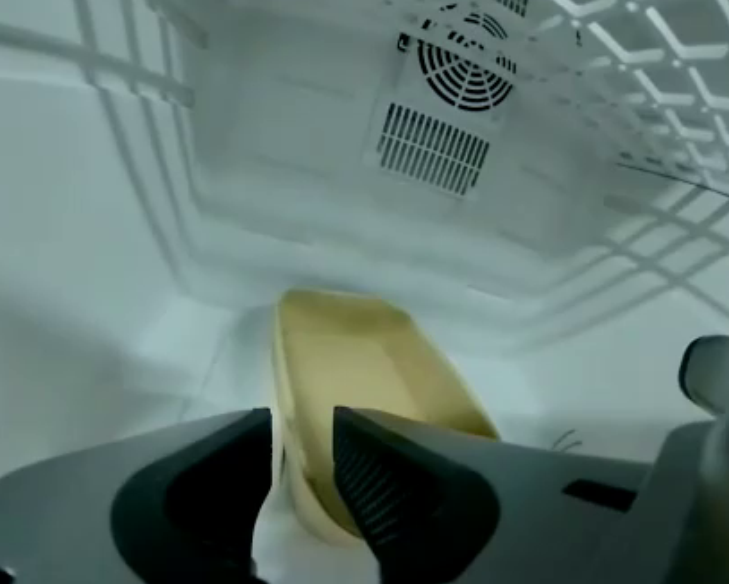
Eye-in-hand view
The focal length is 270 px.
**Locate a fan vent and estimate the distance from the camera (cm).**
(464,56), 16 cm

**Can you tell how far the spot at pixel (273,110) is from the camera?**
Estimated at 16 cm.

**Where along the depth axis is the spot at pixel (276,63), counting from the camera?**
Around 15 cm.

